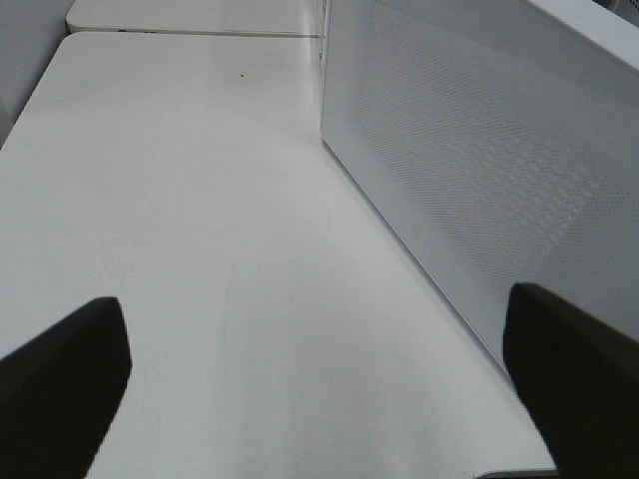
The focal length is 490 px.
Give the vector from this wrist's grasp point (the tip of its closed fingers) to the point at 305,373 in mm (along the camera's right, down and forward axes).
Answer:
(-9, 84, 245)

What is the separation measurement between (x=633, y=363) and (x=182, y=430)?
314 millimetres

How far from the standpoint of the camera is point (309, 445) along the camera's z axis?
0.33 meters

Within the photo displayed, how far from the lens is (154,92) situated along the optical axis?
1.947 feet

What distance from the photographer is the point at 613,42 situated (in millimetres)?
229

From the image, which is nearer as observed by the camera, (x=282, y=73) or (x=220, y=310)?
(x=220, y=310)

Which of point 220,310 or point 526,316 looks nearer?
point 526,316

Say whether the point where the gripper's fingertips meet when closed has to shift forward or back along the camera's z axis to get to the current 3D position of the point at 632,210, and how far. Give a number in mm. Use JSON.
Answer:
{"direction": "forward", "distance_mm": 118}

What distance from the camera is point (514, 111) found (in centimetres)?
28.5

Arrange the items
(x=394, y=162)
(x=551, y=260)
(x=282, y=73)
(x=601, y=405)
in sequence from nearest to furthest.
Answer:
(x=601, y=405) → (x=551, y=260) → (x=394, y=162) → (x=282, y=73)

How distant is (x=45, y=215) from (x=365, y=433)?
1.121 feet

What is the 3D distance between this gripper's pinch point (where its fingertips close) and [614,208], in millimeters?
197

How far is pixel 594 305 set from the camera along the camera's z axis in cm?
27.7

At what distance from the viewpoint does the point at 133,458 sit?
0.32 meters

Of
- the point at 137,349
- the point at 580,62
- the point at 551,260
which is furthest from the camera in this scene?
the point at 137,349

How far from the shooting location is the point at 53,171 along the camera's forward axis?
0.50 metres

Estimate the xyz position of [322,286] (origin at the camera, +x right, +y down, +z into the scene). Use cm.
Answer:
(0.5, 5.9, 41.7)

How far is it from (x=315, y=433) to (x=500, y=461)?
125mm

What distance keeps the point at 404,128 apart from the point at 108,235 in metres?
0.28

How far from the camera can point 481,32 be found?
28.9cm

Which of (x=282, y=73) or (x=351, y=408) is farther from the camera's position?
(x=282, y=73)

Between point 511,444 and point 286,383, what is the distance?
160 mm

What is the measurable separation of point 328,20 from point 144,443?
14.55 inches

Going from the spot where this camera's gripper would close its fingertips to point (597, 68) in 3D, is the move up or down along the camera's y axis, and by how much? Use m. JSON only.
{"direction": "up", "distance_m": 0.101}

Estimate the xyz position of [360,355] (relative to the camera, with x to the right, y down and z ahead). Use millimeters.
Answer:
(33, 106, 377)

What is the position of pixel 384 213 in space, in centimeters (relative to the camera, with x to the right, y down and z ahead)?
(6.4, -0.4, 46.6)

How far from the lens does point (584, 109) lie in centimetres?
24.5
